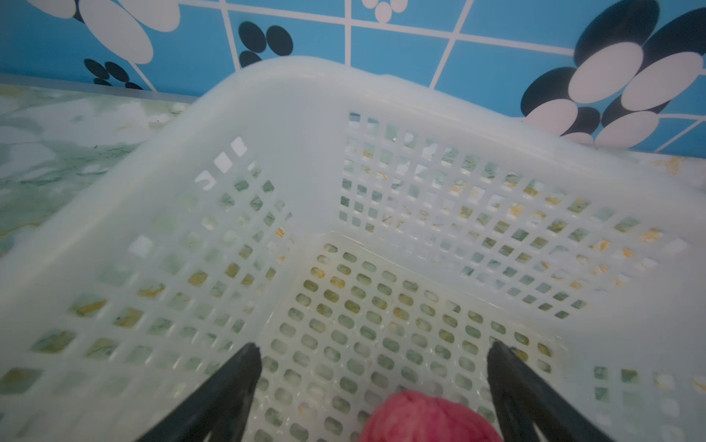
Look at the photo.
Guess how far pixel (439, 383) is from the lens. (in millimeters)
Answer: Somewhere near 148 millimeters.
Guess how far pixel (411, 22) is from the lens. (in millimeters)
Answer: Somewhere near 213 millimeters.
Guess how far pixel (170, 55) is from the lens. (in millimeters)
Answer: Somewhere near 250 millimeters.
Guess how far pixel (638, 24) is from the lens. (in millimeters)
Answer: Somewhere near 202 millimeters.
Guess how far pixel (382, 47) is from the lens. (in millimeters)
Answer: Somewhere near 231 millimeters.
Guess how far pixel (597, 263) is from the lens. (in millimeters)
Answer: Somewhere near 133 millimeters.
